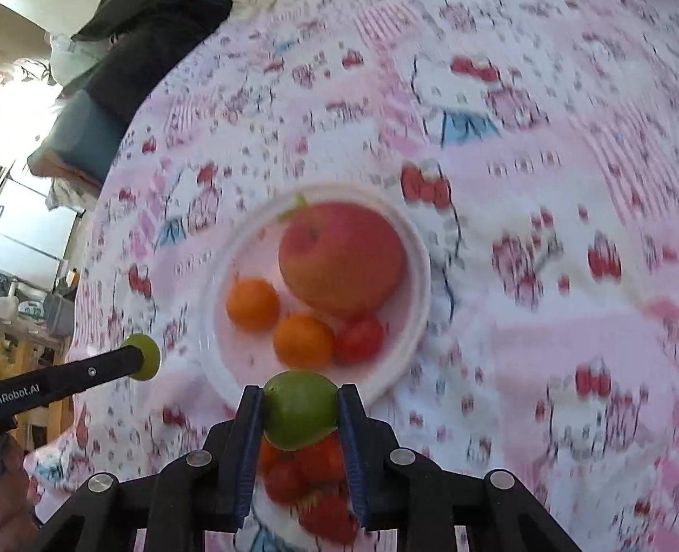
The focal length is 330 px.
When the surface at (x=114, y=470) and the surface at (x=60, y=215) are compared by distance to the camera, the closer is the surface at (x=114, y=470).
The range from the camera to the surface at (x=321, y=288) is 8 inches.
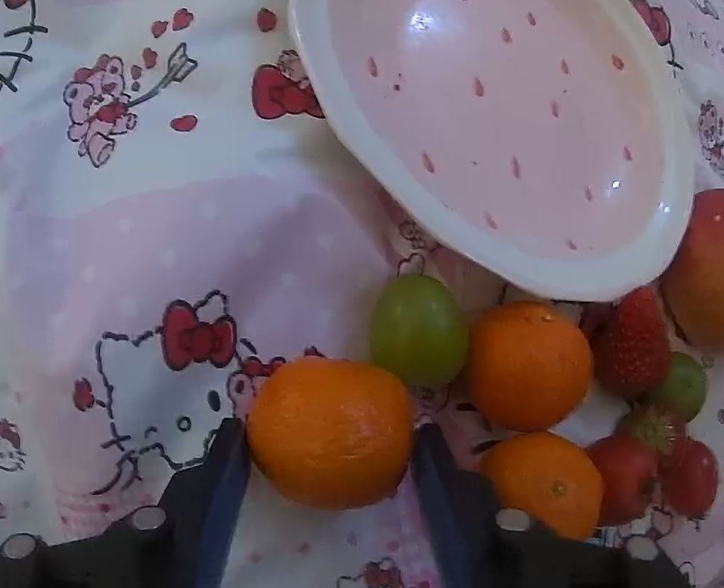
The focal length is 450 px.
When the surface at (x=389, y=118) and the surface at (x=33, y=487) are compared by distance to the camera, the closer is the surface at (x=33, y=487).
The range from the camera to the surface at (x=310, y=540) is 5 inches.
